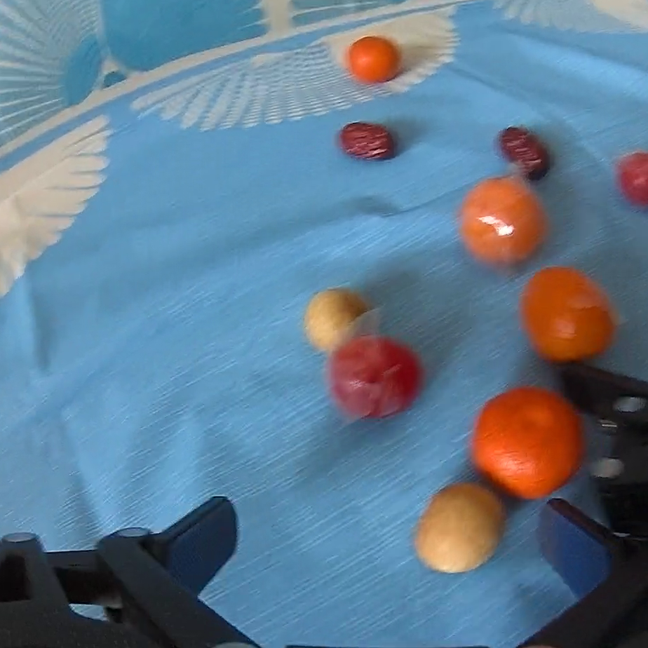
- How wide do my fingers need to spread to hold the bare orange at [527, 442]? Use centimetres.
- Around 3.6 centimetres.
- Tell me how wide the tan longan at [459, 528] is. Use centimetres.
- Around 2.4 centimetres.
- Report the depth value at the bare orange at [527, 442]. Use centimetres.
- Around 15.3 centimetres.
- How much distance separates the camera from the tan longan at [459, 528]? Use centimetres.
- Around 14.5 centimetres.
